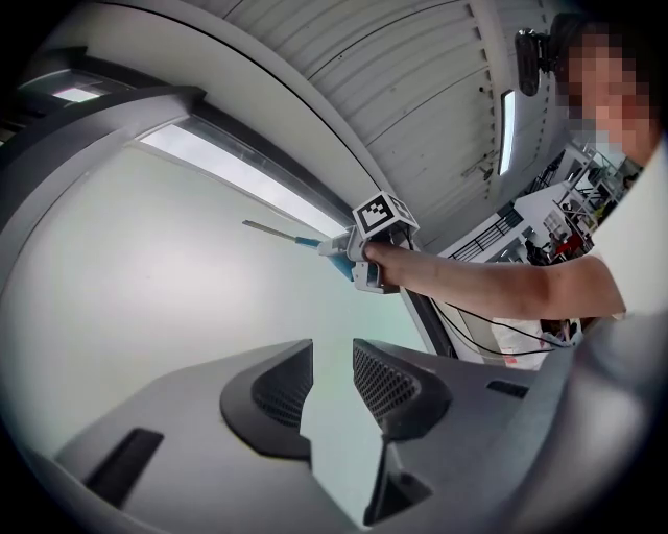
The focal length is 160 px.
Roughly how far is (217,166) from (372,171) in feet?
3.757

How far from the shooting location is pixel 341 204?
129.0 centimetres

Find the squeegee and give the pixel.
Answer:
(296,240)

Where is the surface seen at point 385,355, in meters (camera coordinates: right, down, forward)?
(0.031, 0.052, 0.080)

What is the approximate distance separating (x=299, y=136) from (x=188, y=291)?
100.3 centimetres

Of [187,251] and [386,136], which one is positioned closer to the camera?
[187,251]

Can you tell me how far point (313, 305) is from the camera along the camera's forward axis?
15.93 inches

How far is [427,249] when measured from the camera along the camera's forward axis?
3.167 meters

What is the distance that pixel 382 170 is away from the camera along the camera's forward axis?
1429mm

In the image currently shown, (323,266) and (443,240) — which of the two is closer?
(323,266)

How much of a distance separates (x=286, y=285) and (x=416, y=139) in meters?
1.785

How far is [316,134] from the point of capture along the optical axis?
80.1cm

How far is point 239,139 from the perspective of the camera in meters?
0.650

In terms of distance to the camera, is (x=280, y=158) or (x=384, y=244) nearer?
(x=384, y=244)

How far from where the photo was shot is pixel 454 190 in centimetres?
190.0

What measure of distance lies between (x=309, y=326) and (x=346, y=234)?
22.5 cm

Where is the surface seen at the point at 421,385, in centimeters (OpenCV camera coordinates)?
(3.8, 5.1, 5.1)

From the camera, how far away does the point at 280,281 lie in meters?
0.368
